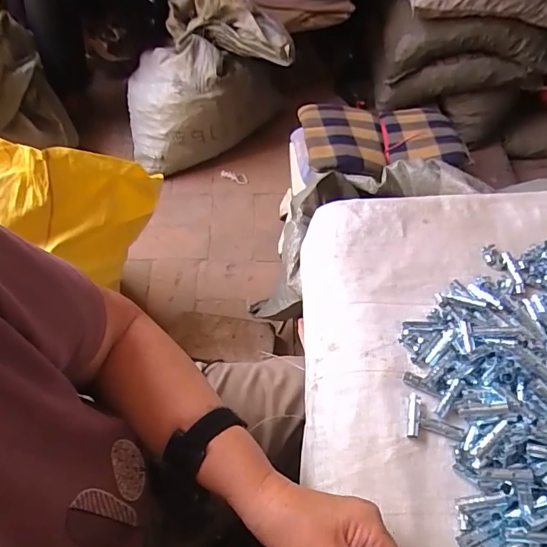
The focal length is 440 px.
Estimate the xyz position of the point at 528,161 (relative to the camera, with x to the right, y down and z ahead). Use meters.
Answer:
(0.866, -0.378, 1.541)

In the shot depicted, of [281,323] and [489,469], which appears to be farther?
[281,323]

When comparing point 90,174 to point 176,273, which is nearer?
point 90,174

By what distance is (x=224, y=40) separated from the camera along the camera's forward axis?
3.407ft

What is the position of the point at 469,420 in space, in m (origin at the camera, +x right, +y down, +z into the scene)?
(0.180, 0.135, 0.400)

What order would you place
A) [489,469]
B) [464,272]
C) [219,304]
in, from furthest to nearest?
[219,304] → [464,272] → [489,469]

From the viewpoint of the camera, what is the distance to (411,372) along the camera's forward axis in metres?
0.442

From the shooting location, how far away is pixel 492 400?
39.9 centimetres

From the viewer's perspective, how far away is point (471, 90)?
136.0 cm

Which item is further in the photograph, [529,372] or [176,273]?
[176,273]

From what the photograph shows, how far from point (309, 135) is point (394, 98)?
60.3 centimetres

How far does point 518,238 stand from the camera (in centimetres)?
51.8

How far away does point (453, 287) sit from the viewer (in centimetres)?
49.1

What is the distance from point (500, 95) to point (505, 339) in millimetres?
1211

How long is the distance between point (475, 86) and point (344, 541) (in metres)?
1.393

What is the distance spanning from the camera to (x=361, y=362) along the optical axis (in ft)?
1.465

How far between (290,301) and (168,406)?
0.517 meters

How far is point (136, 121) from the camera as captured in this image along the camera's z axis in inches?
44.16

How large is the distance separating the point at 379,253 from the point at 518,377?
19.3 cm

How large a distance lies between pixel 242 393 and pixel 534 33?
4.417 ft

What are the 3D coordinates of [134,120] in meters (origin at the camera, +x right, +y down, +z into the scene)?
(-0.346, -0.378, 1.127)

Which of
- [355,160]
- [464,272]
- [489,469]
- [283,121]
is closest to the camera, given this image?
[489,469]

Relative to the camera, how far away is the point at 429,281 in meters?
0.504
